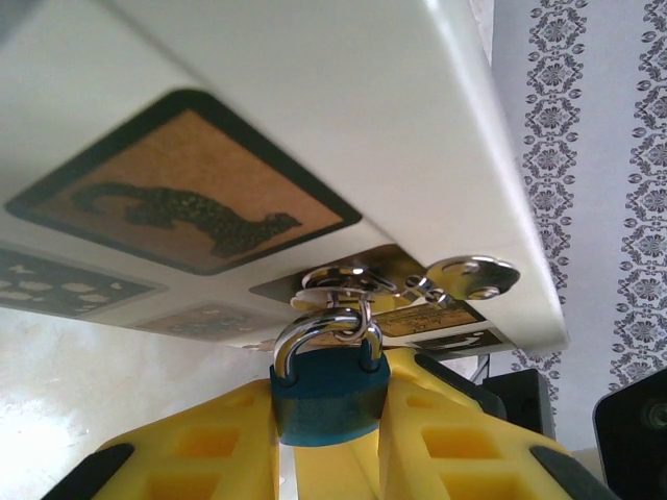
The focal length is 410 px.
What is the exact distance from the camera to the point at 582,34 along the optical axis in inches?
21.90

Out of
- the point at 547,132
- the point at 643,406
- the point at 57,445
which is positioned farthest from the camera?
the point at 547,132

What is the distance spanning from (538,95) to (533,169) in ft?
0.349

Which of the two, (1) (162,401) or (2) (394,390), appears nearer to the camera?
(2) (394,390)

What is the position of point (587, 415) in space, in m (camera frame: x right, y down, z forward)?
(0.389, 0.241, 0.604)

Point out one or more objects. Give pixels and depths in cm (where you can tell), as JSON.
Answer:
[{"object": "shiny clasp", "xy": [459, 279]}, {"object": "box", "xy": [314, 116]}, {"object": "padlock", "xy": [330, 396], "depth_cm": 8.0}]

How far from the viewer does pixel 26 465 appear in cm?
13.1

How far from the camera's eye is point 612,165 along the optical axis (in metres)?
0.554

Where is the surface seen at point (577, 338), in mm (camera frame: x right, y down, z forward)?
(371, 125, 600)

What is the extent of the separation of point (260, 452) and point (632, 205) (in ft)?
2.124

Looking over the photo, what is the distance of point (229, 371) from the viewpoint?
20.2cm

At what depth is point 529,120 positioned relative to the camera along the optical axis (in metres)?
0.603

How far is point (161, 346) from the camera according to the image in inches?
6.64

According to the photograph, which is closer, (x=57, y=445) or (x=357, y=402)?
(x=357, y=402)

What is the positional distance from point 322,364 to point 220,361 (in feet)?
0.406

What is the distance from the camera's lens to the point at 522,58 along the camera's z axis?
0.598 m

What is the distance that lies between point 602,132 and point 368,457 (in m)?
0.618

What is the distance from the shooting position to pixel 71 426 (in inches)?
5.56
